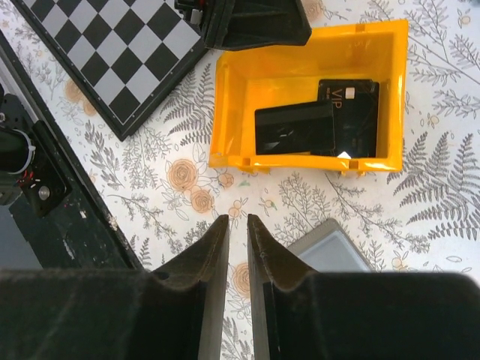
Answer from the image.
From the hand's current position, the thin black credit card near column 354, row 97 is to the right.
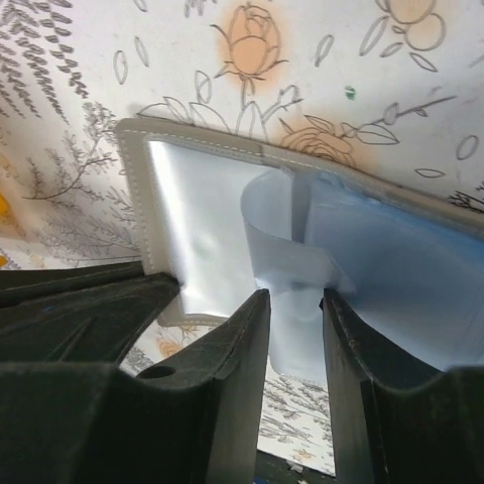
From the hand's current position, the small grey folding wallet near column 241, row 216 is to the left.
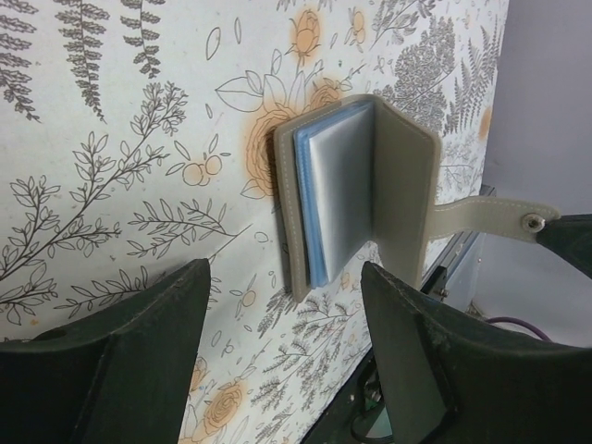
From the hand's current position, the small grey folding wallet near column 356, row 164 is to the right.
